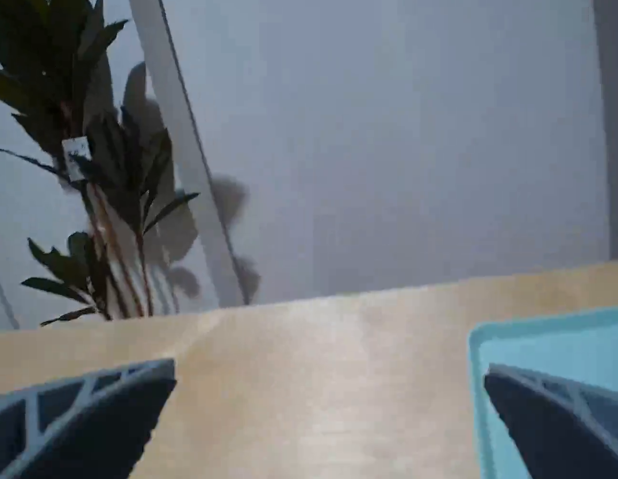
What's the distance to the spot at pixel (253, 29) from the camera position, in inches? ~60.0 inches
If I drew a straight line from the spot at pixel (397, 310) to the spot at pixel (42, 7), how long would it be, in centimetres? ~126.0 centimetres
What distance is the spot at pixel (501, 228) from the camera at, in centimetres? ~138.2 centimetres
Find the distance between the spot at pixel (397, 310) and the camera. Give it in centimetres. ~50.4 centimetres
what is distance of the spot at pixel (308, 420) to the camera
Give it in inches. ~14.7 inches
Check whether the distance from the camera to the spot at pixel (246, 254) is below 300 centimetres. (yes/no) yes
